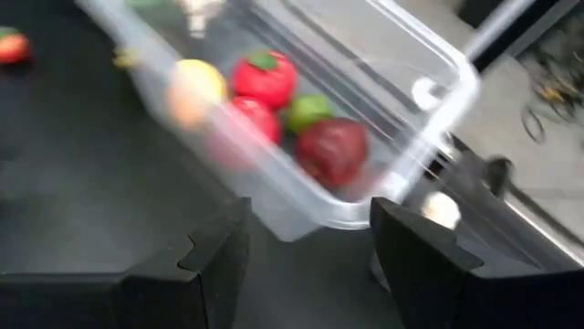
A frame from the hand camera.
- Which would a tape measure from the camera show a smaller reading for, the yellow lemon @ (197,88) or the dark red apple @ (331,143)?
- the yellow lemon
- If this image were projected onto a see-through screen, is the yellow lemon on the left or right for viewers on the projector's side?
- left
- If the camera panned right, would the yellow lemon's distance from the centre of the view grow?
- yes
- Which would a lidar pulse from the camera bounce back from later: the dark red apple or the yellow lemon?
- the dark red apple
